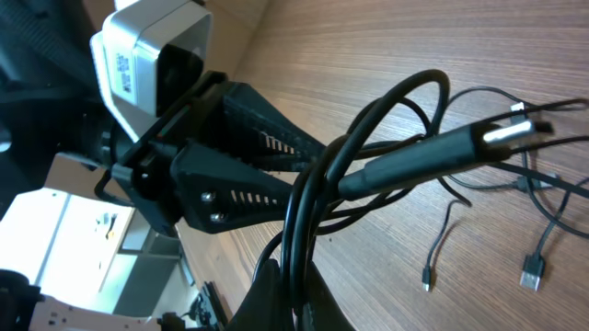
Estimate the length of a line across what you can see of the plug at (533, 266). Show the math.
Actual size ≈ 3.1 cm
Opposite edges: (528, 288), (537, 255)
Size in the image = sqrt((537 - 528)^2 + (288 - 255)^2) = 34 px
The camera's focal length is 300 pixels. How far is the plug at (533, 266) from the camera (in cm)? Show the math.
Distance from the camera = focal length * actual size / size in the image = 300 * 3.1 / 34 = 27.4 cm
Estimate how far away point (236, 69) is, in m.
0.945
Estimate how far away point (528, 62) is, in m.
0.321
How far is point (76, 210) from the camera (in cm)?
227.0
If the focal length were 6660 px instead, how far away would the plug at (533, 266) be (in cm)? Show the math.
Distance from the camera = focal length * actual size / size in the image = 6660 * 3.1 / 34 = 607.2 cm
